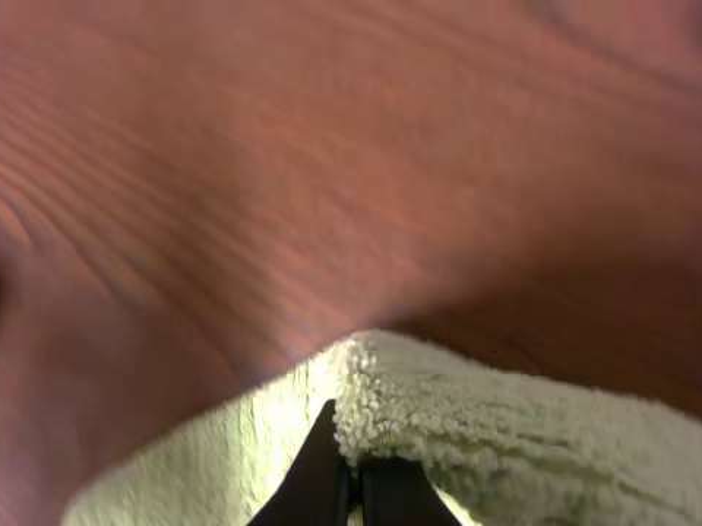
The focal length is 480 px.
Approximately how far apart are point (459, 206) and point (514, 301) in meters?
0.051

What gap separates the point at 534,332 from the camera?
8.10 inches

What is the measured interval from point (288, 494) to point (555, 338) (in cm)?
17.3

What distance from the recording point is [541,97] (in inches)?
8.81

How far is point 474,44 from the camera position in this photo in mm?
238

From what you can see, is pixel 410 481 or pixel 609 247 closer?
pixel 410 481

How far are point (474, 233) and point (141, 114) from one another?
8.40 inches

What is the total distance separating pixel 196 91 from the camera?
282 mm

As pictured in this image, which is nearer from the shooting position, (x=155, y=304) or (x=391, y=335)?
(x=391, y=335)

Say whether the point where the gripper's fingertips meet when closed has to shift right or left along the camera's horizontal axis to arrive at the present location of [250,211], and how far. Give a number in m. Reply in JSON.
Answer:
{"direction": "left", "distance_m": 0.054}

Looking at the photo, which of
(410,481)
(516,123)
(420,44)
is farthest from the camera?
(420,44)

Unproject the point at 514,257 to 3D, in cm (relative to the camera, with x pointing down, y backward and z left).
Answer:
(-0.2, -21.4, -7.4)

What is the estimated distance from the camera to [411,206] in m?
0.232

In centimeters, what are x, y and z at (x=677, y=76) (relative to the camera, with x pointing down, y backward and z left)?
(-8.3, -20.9, -14.6)

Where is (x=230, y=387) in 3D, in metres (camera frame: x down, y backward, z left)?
(0.063, -0.240, 0.061)

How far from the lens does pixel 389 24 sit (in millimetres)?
254

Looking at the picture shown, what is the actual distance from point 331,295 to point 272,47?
15.0 centimetres

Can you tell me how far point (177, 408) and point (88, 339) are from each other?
7.2cm

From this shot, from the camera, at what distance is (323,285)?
0.237 metres

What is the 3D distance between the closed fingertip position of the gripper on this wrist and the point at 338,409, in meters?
0.013

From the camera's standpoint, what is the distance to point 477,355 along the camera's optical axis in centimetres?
21.1

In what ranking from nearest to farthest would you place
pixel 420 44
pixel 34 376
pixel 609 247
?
pixel 609 247
pixel 420 44
pixel 34 376

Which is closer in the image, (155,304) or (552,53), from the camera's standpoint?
(552,53)

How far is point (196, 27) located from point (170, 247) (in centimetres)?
14.0

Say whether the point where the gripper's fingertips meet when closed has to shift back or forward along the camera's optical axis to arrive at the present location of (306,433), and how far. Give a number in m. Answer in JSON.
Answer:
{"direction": "forward", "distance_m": 0.125}

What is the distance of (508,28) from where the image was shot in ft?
0.770

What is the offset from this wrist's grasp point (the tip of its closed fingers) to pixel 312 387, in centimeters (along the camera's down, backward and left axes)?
(2.4, -12.9, 1.8)
